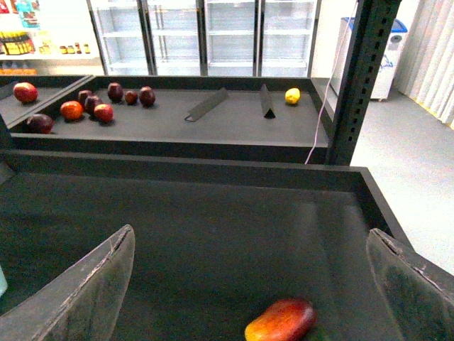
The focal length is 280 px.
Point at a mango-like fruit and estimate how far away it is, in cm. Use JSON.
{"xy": [280, 322], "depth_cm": 43.8}
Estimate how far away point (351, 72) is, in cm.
68.0
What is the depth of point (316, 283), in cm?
54.8
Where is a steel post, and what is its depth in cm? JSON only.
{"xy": [362, 79], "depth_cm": 65.3}
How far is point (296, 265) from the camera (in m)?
0.586
